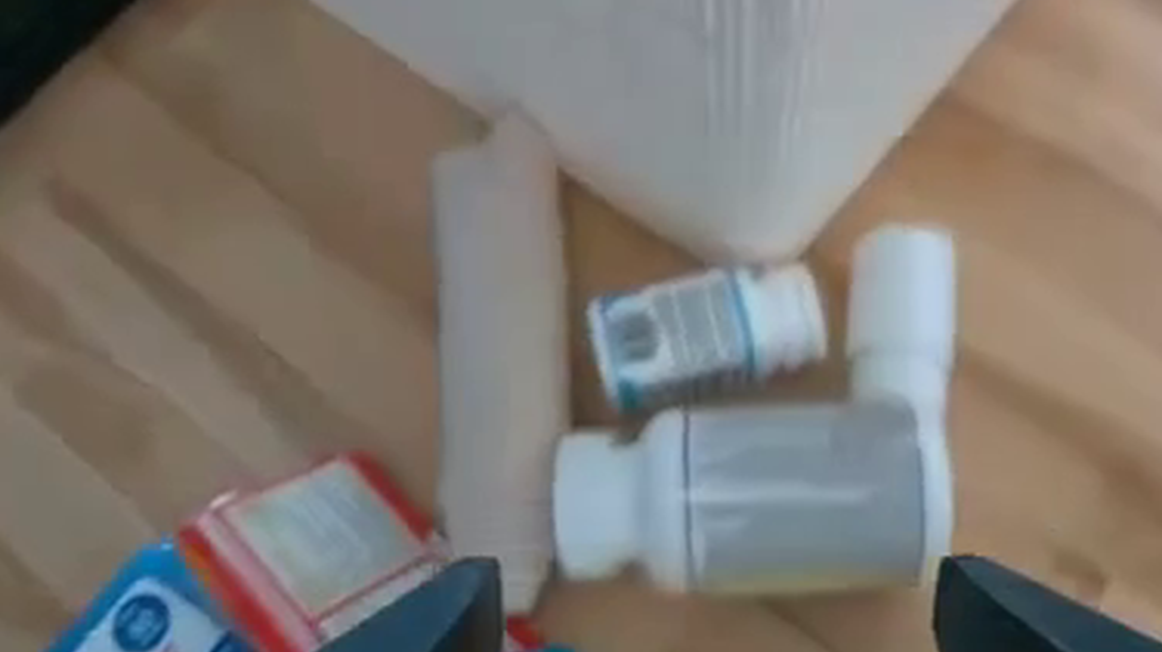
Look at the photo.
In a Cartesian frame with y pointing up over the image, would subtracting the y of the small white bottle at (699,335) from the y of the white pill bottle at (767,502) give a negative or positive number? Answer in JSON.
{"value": "negative"}

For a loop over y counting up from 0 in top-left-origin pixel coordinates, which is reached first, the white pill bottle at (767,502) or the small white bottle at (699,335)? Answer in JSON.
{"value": "the small white bottle"}

